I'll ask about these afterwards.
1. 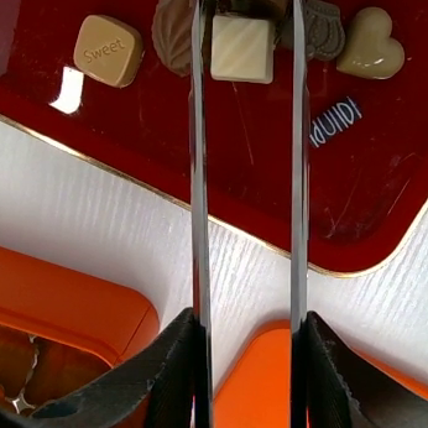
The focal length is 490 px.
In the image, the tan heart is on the right.
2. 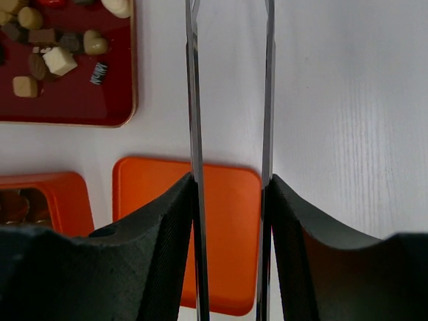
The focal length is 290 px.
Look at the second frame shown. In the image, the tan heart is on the left.
